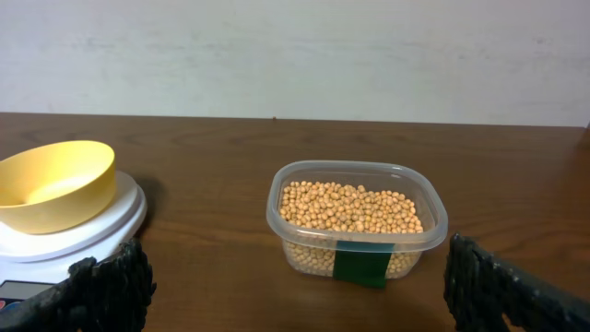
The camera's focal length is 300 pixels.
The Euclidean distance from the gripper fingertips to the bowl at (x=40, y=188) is 36 cm.
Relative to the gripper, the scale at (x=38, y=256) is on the left.
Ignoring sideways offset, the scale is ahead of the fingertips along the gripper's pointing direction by 14 cm.
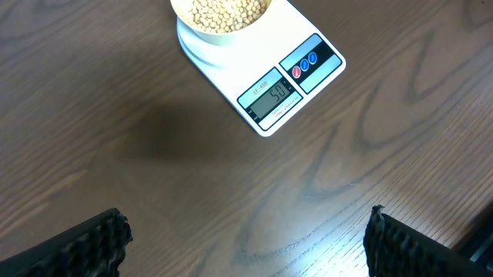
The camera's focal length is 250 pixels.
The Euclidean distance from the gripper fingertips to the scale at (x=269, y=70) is 26 cm.
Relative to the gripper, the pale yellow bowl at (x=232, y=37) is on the left.
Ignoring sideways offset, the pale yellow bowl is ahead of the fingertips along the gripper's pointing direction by 23 cm.
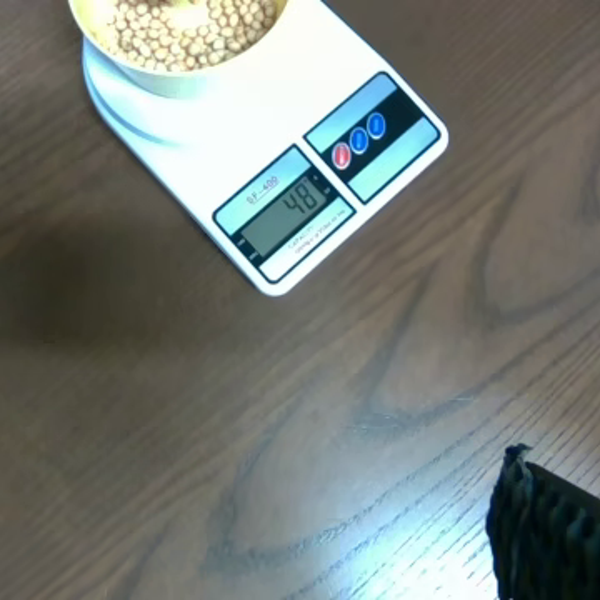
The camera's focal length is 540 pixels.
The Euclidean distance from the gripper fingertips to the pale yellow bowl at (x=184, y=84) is 24 cm.
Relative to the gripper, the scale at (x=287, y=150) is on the right.
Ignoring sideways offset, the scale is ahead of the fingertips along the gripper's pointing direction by 26 cm.
